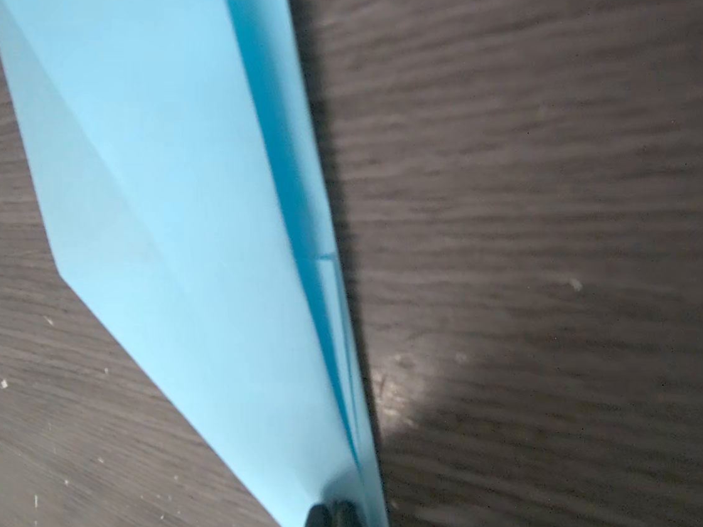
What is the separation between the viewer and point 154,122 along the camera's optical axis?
0.283ft

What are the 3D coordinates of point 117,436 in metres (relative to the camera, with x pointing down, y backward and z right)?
(0.053, -0.134, -0.077)

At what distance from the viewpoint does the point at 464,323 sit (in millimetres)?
70

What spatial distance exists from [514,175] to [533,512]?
0.176ft

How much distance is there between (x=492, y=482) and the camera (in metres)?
0.074

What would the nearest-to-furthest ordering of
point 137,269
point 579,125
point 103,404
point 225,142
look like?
point 579,125 → point 225,142 → point 137,269 → point 103,404

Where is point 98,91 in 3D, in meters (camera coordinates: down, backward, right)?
(-0.036, -0.093, -0.056)

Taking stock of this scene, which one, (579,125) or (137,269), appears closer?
(579,125)

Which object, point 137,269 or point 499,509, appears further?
point 137,269

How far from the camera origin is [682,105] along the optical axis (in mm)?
52

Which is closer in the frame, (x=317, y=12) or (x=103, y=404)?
(x=317, y=12)

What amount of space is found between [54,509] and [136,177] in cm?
16.6

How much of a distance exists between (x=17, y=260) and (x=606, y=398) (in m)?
0.169

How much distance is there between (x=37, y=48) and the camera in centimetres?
10.2

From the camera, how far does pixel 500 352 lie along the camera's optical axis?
69 millimetres

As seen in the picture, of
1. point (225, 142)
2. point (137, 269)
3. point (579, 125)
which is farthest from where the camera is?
point (137, 269)

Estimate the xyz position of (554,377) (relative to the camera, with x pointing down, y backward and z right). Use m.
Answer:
(0.017, -0.065, 0.031)

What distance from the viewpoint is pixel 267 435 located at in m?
0.095

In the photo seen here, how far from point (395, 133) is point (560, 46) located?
0.025 m

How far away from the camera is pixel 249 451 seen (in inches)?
3.96

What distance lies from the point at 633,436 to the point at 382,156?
0.181ft

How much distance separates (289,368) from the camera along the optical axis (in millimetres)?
86

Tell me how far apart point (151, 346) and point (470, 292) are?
8.5 cm
